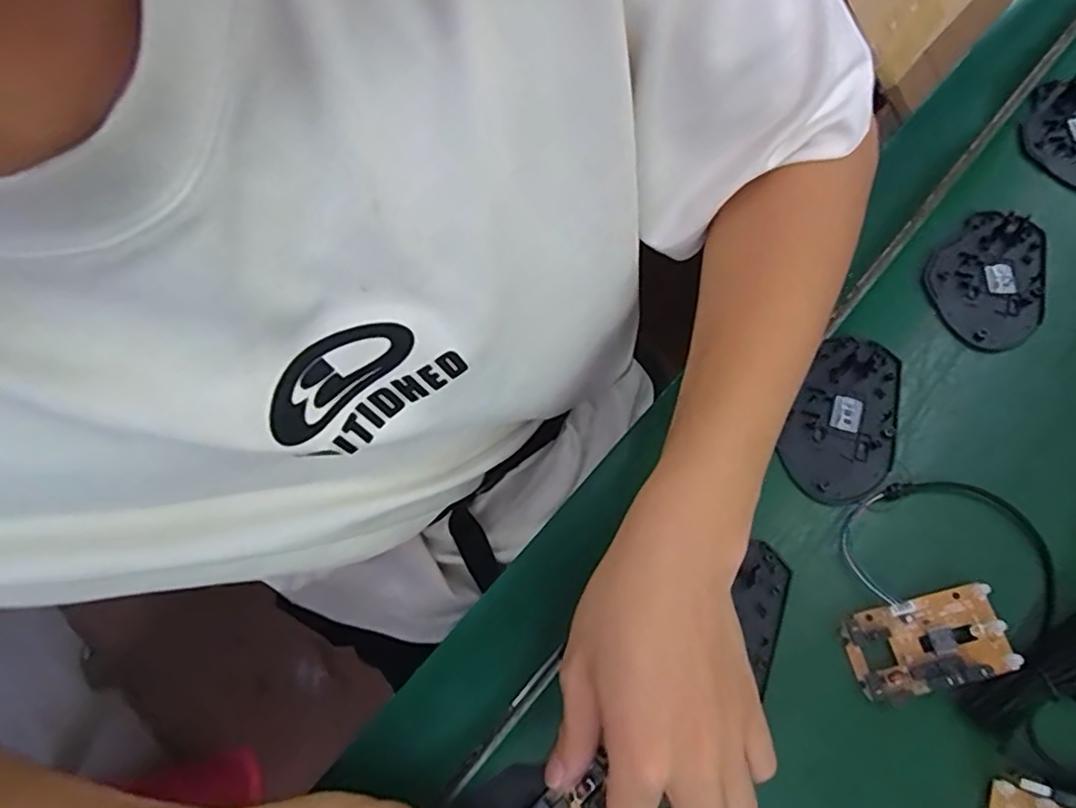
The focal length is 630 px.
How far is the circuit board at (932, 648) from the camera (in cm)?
33.0
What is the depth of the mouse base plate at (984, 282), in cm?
42.1
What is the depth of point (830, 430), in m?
0.384
